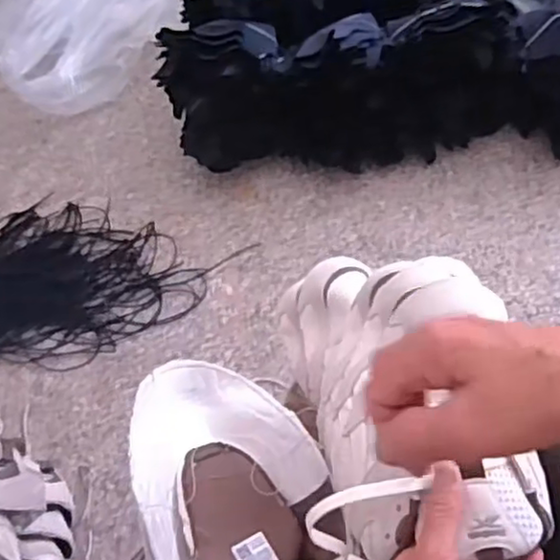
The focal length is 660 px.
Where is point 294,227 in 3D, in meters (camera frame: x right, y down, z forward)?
(0.029, -0.092, 1.165)

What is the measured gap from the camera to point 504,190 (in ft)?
3.676

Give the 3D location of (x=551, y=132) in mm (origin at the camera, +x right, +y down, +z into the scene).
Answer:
(477, -259, 1107)

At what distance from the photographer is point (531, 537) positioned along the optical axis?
377 mm

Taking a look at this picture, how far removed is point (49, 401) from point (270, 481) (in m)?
0.663

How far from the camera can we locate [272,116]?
1.140 m

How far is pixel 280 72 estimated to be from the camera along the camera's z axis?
1.108 meters

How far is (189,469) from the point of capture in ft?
1.642

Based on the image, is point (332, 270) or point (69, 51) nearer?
point (332, 270)

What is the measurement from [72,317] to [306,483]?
0.739m

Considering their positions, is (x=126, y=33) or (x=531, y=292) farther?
(x=126, y=33)

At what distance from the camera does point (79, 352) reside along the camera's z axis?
1111 mm

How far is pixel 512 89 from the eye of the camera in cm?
106.7

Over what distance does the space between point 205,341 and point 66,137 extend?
1.871 feet

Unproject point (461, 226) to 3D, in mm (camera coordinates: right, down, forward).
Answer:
(312, -92, 1096)

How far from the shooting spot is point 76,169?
131.9 cm

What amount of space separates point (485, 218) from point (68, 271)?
2.355 ft

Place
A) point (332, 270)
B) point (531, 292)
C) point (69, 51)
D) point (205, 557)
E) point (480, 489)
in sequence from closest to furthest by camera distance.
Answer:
point (480, 489)
point (205, 557)
point (332, 270)
point (531, 292)
point (69, 51)

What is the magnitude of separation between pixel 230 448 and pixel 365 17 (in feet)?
2.949

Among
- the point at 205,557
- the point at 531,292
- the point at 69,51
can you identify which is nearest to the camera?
the point at 205,557

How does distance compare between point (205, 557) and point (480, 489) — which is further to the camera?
point (205, 557)

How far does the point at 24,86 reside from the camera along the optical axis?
4.201ft

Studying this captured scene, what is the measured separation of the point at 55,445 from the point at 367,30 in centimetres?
81.3
